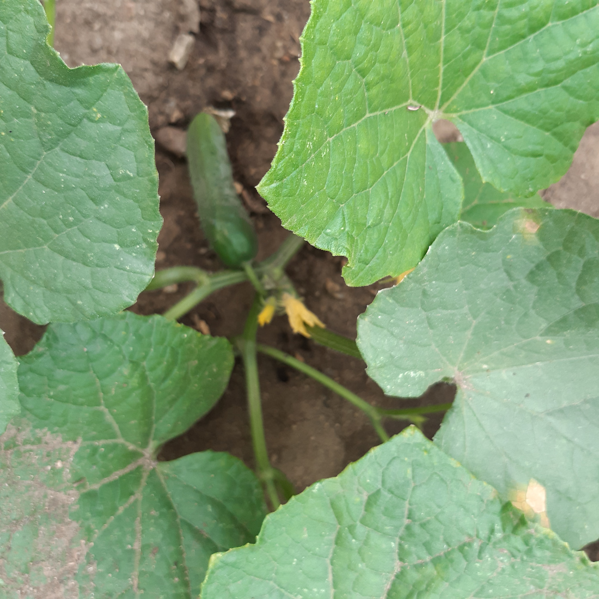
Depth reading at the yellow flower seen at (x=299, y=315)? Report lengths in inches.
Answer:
18.3in
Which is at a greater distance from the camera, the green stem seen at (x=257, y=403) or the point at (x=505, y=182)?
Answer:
The green stem seen at (x=257, y=403)
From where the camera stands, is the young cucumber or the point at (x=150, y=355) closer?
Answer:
The point at (x=150, y=355)
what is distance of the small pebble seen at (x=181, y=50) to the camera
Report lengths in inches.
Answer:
19.6in
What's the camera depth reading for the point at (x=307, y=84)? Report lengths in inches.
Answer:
12.4in
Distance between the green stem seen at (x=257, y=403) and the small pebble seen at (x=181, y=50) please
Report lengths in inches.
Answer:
9.0in
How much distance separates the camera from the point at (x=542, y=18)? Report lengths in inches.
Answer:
14.0in
